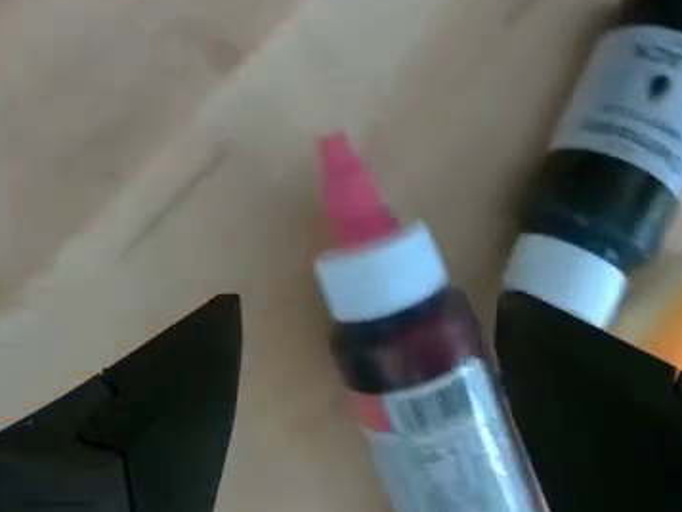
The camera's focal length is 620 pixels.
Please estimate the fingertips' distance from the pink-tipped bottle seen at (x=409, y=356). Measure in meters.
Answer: About 0.024m.
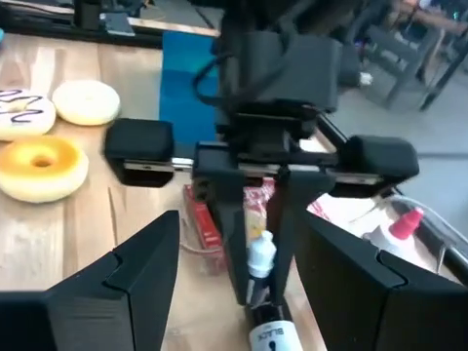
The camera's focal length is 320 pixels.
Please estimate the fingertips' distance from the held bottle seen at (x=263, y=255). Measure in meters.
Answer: About 0.076m.
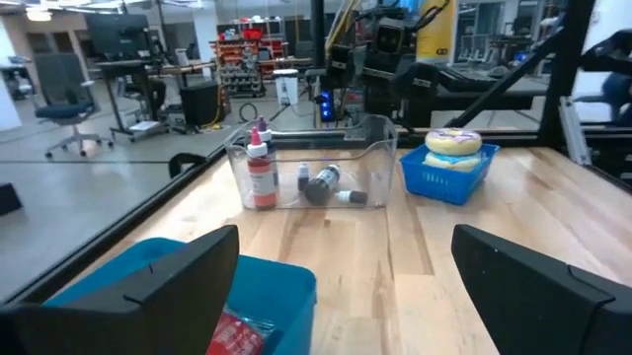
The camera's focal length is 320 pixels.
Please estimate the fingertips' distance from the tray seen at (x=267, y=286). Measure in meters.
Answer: About 0.186m.
